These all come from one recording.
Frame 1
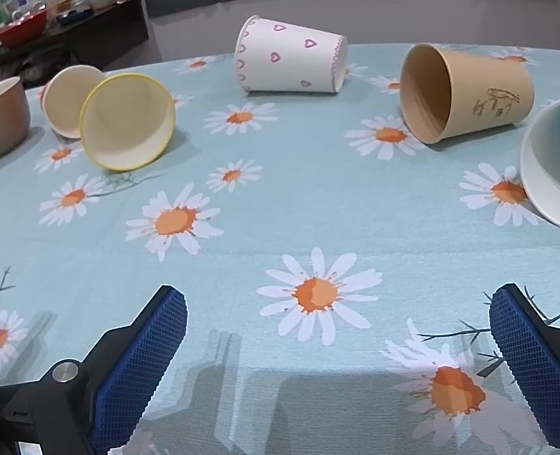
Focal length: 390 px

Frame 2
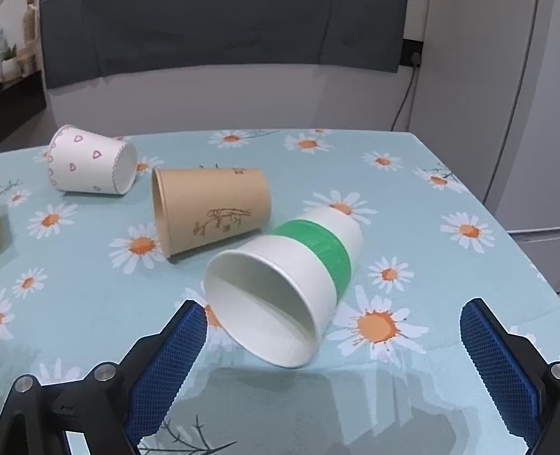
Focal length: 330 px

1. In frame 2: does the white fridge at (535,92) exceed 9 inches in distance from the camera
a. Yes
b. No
a
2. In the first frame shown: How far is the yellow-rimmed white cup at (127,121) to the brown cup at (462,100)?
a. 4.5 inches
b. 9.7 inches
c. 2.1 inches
b
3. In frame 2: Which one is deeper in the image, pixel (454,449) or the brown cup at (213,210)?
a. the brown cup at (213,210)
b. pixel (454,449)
a
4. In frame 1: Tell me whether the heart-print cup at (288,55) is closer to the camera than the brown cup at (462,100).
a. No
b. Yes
a
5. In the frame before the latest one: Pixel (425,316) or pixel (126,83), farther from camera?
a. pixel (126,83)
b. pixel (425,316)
a
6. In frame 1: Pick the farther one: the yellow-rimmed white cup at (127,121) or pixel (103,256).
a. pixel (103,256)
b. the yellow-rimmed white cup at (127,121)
b
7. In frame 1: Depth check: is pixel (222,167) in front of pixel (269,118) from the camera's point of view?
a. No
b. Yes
b
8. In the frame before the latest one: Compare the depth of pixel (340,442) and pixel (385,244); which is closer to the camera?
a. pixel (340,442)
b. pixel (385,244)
a
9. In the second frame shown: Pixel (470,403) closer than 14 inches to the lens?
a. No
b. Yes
b
